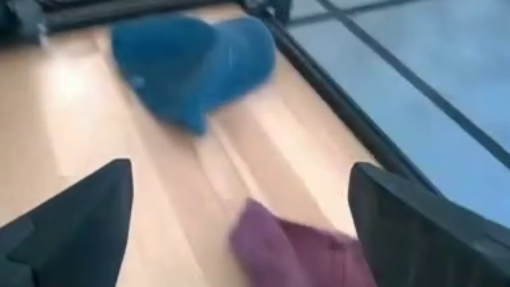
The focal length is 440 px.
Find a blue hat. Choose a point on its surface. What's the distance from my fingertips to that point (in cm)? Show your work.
Where the fingertips would meet: pixel (244, 190), depth ≈ 10.9 cm
Blue hat: pixel (192, 70), depth ≈ 52.1 cm
Forward = object depth - fingertip depth = 52.1 - 10.9 = 41.2 cm
Right of the fingertips ≈ -2.2 cm
Down from the fingertips ≈ -7.3 cm
Straight-line distance = √(forward² + right² + down²) = √(41.2² + (-2.2)² + (-7.3)²) = 41.9 cm
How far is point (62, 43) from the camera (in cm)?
60.1
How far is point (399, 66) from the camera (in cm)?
215.3
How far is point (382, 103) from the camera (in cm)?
193.0
